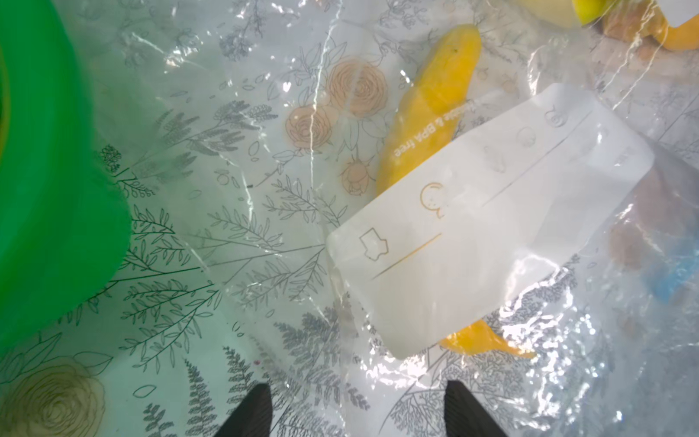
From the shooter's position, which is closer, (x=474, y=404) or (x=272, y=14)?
(x=474, y=404)

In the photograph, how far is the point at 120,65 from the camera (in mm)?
167

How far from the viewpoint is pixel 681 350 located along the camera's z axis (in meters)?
0.177

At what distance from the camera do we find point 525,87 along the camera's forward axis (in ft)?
0.677

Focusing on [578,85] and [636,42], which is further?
[636,42]

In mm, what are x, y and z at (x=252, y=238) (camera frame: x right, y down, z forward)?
(-51, 10, 156)

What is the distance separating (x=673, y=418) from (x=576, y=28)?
0.838ft

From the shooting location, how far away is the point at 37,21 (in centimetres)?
6.6

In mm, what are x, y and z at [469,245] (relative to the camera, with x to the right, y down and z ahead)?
(44, 9, 106)

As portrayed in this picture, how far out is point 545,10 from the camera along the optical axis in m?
0.220

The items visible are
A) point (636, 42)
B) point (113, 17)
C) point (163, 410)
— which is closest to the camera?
point (163, 410)

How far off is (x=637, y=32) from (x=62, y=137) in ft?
1.189

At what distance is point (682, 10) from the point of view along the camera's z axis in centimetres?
16.9

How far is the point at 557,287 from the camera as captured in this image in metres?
0.175

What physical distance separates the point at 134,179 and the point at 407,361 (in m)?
0.168

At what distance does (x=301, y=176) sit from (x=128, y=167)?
8.9 centimetres

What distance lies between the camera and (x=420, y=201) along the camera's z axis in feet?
0.360

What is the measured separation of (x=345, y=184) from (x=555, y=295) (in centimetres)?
14.1

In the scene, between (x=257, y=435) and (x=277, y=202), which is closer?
(x=257, y=435)

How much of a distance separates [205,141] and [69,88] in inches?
4.03

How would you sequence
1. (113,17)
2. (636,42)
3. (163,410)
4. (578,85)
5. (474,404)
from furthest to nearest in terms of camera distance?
(636,42) → (578,85) → (113,17) → (163,410) → (474,404)

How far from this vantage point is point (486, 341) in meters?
0.157

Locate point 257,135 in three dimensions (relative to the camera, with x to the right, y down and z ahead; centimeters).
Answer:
(-5.2, -4.4, 17.0)
